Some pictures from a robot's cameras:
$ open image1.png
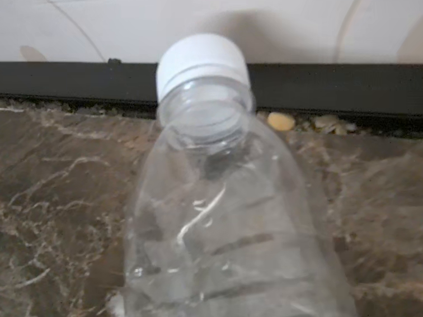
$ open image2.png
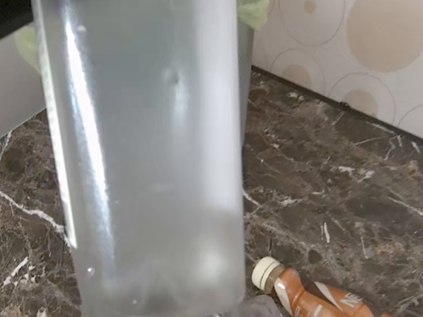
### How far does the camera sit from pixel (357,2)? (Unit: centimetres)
54.1

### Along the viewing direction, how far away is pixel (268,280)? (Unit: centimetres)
36.0

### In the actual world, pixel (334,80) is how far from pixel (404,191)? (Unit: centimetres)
21.1

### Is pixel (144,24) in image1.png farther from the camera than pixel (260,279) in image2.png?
No

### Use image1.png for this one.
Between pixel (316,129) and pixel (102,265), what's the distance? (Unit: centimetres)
10.1

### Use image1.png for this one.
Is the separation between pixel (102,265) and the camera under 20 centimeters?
Yes

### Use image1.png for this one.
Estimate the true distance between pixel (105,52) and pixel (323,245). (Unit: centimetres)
14.9

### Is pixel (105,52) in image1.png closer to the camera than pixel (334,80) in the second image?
Yes

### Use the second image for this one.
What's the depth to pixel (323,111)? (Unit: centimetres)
57.8

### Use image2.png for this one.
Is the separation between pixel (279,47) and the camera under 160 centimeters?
Yes

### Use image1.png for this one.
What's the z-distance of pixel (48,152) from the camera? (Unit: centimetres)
17.6

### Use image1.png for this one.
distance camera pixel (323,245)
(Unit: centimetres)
12.1

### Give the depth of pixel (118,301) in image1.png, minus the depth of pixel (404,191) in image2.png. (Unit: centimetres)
-33.3

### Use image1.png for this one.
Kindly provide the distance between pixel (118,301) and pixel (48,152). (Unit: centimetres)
7.8

